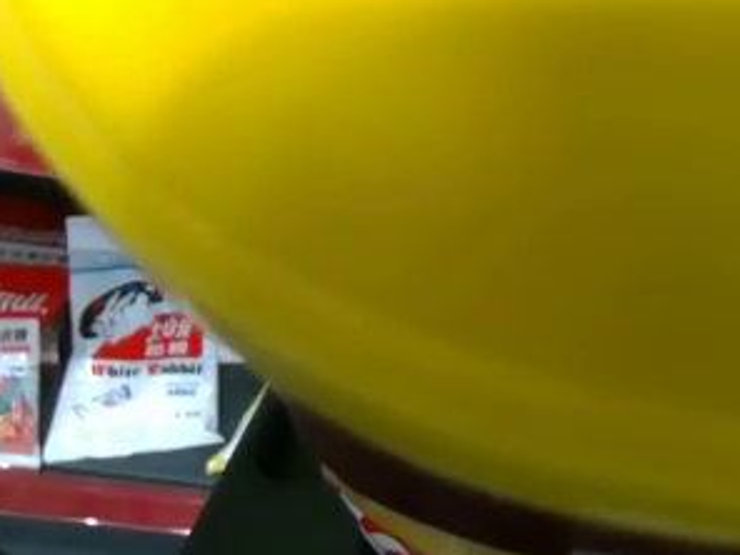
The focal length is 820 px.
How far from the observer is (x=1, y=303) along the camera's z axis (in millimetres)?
726

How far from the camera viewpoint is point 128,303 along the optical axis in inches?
28.90

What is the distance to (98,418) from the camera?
699 millimetres

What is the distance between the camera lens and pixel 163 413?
0.704 meters

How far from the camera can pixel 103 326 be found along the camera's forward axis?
2.373 ft

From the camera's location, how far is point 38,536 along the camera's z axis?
104.2 cm
